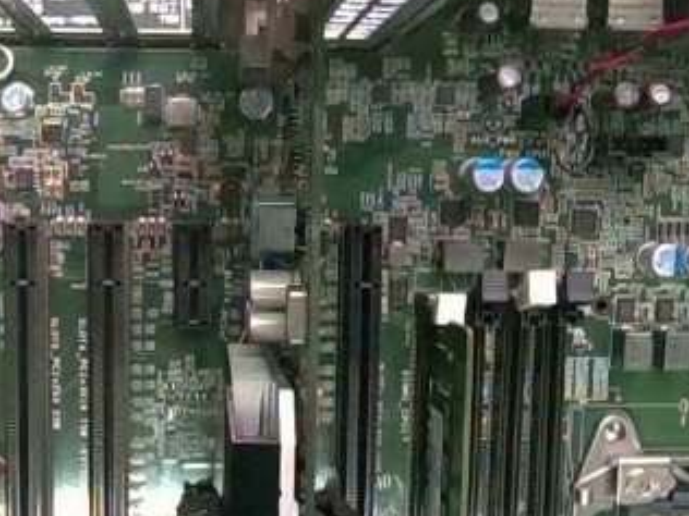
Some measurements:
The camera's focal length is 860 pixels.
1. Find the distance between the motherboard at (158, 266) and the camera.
Looks like 20.9 centimeters.
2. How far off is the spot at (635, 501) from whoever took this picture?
I'd say 22.8 centimeters.
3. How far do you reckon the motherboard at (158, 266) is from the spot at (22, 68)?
About 5.9 centimeters, straight-line.
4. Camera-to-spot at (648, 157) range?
It's roughly 22.6 centimeters from the lens.
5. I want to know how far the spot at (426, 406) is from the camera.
Close to 22.3 centimeters.
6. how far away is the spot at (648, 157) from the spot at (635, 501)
roughly 8.7 centimeters
